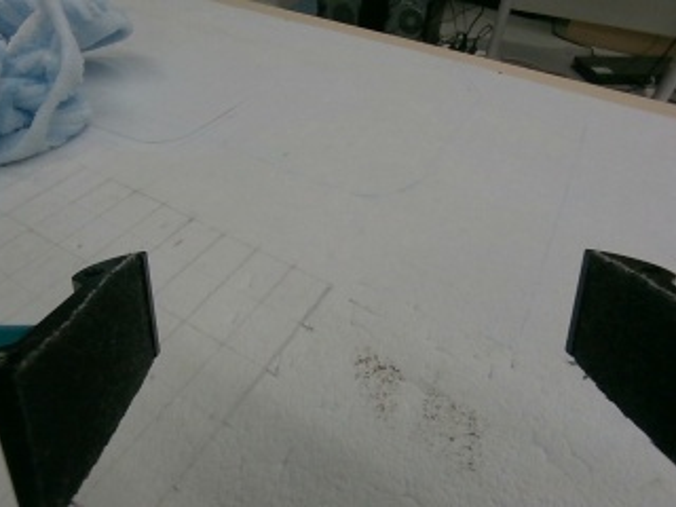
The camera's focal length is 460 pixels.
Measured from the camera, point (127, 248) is 20.2 centimeters away.
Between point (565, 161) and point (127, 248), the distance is 24.6 centimeters.
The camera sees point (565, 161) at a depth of 27.7 centimeters.
